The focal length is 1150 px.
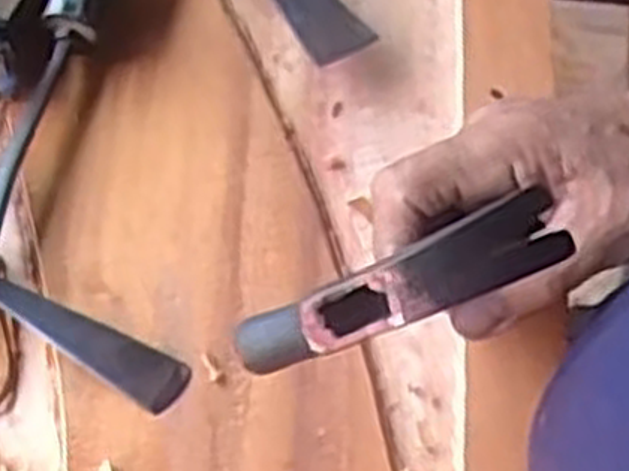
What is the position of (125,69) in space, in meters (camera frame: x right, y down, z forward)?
(-0.091, -0.080, 0.547)

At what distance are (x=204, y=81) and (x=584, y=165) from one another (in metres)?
0.195

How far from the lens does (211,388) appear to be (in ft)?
1.529

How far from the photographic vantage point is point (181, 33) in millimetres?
565

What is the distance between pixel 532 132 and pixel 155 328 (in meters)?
0.167

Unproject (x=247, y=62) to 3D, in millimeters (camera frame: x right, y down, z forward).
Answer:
(-33, -85, 565)

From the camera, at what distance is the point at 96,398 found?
45.8 centimetres

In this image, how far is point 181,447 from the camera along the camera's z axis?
451mm

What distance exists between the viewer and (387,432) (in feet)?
1.536

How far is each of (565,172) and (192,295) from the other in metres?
0.157

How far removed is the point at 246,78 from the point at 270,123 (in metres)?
0.029

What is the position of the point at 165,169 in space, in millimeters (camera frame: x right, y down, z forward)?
(-67, -30, 518)

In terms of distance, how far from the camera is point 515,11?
1.968 ft

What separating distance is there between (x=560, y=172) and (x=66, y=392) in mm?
206

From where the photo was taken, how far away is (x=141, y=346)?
46.7 centimetres

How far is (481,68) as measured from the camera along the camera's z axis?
1.893 ft

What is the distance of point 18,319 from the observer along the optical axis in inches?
18.16

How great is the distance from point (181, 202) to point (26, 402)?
11.5 cm

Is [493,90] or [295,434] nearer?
[295,434]
